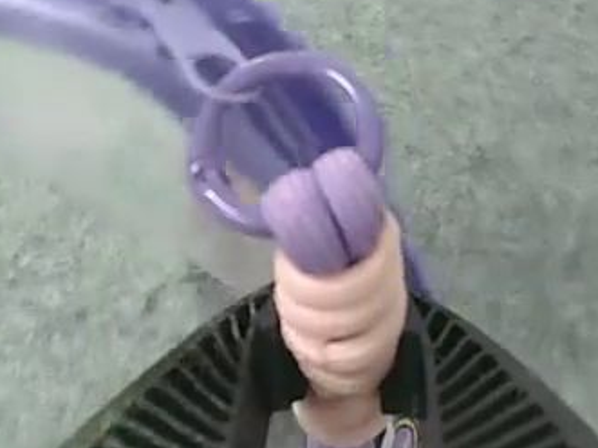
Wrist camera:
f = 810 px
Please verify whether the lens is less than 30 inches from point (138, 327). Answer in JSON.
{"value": true}
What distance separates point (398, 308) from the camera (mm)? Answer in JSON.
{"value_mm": 115}
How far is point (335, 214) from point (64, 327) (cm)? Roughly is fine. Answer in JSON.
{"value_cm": 24}
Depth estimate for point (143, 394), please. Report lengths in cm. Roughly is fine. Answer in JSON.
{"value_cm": 10}
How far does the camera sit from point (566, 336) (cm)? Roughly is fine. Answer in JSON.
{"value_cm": 27}
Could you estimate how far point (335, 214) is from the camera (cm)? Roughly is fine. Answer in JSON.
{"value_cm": 11}
